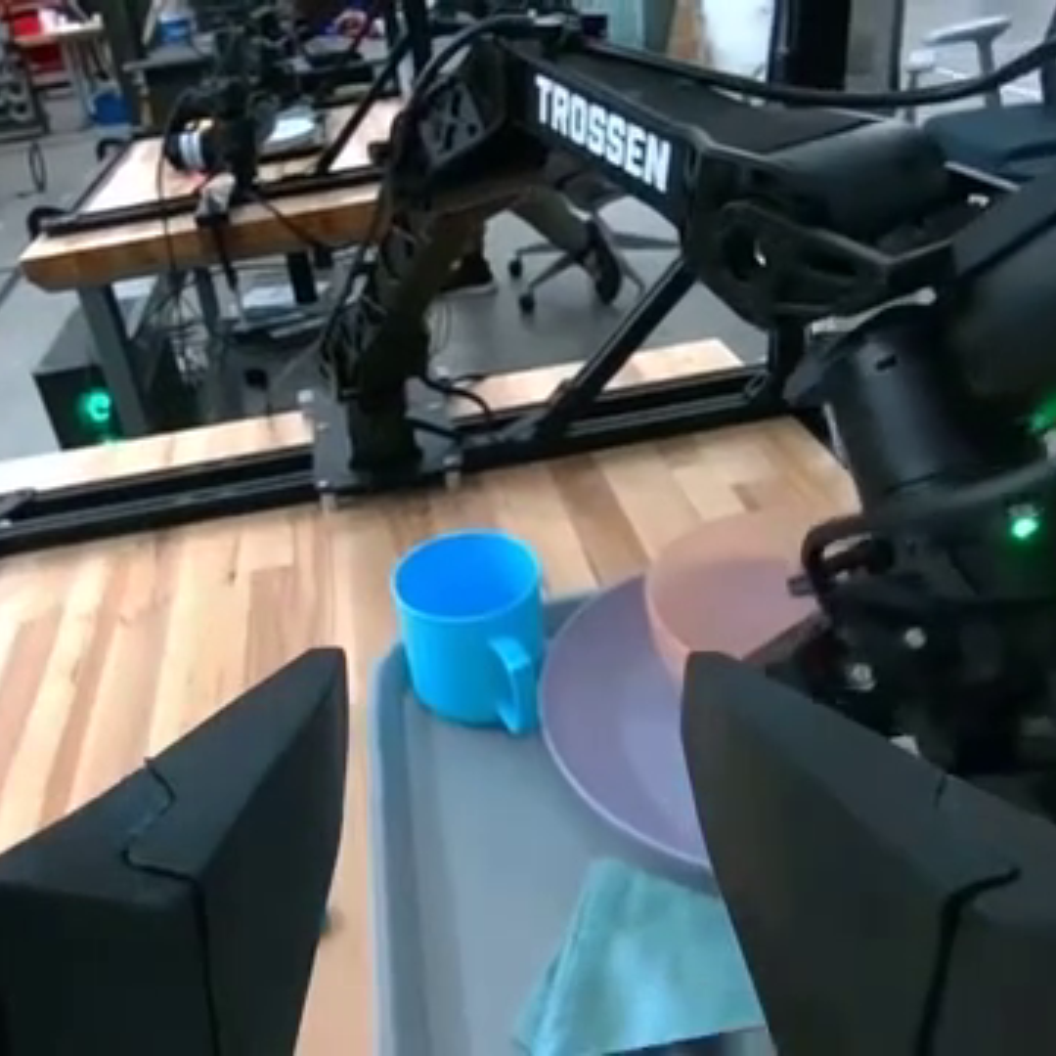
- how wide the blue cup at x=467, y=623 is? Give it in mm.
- Looks like 82 mm.
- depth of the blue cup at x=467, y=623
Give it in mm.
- Maybe 516 mm.
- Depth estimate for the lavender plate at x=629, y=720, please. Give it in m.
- Approximately 0.553 m.
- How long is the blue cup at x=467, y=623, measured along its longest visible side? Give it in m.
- 0.115 m.
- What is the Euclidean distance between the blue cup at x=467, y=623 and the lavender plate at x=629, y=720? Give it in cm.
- ~11.8 cm
